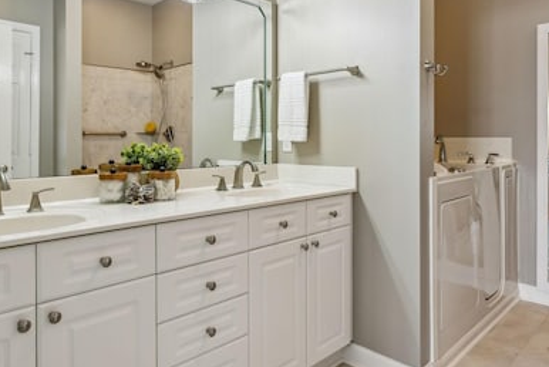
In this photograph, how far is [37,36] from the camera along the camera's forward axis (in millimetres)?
1590

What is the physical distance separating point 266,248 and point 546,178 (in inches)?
89.8

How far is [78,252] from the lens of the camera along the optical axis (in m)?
1.13

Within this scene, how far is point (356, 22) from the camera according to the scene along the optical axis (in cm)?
205

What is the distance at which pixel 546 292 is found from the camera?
117 inches

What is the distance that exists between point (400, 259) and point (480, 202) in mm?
780

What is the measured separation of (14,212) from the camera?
1443 millimetres

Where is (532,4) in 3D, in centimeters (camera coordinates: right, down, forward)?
(180, -125, 287)

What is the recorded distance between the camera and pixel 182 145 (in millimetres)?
2069

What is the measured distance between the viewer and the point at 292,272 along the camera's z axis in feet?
5.87

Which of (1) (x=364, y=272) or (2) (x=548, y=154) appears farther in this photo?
(2) (x=548, y=154)

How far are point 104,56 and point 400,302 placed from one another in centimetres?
174

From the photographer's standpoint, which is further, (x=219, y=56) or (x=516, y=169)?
(x=516, y=169)

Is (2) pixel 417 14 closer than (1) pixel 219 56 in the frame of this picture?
Yes

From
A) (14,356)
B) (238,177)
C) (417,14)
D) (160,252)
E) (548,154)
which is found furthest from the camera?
(548,154)

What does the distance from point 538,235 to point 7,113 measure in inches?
128

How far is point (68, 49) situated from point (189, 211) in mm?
901

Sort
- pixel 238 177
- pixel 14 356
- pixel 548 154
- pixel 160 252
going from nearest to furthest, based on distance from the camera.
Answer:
1. pixel 14 356
2. pixel 160 252
3. pixel 238 177
4. pixel 548 154

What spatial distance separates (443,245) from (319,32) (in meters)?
1.27

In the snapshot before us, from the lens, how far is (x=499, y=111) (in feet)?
10.1

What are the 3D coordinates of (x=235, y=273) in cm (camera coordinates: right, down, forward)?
(-14, 32, 156)

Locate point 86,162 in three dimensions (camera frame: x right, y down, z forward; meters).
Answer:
(-0.79, -0.09, 1.73)

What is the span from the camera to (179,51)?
2.05 metres
